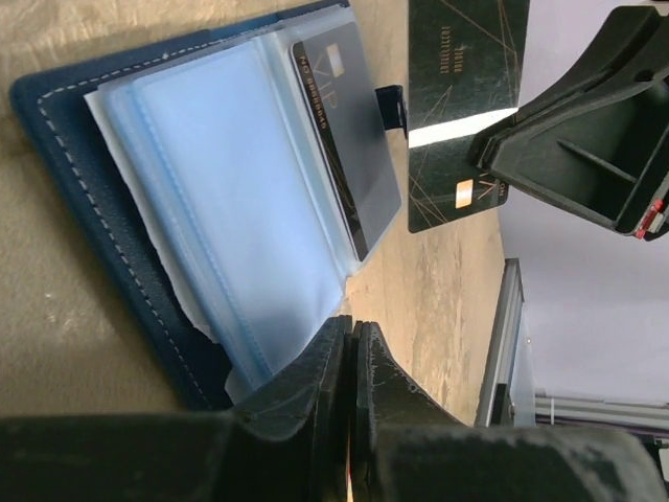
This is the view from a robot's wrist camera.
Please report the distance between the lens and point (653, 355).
59.9 cm

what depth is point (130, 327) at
11.0 cm

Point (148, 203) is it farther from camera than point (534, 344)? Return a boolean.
false

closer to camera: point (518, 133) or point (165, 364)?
point (165, 364)

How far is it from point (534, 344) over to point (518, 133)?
60.9 cm

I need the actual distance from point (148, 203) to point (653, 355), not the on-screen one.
72.4 cm

